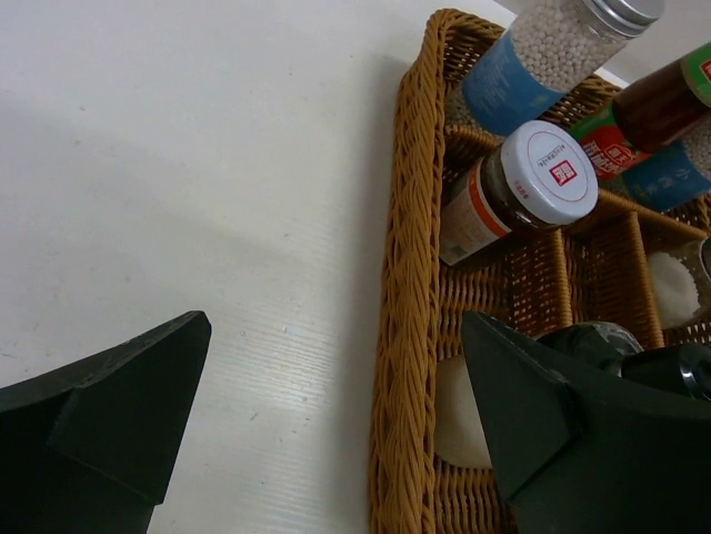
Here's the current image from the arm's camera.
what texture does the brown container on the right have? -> woven, wicker-like
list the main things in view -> wicker basket, jars and bottles, white surface, dark gripper fingers
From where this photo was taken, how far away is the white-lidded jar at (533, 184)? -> 22.4 cm
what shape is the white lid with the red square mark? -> It's round, like a short flat disc.
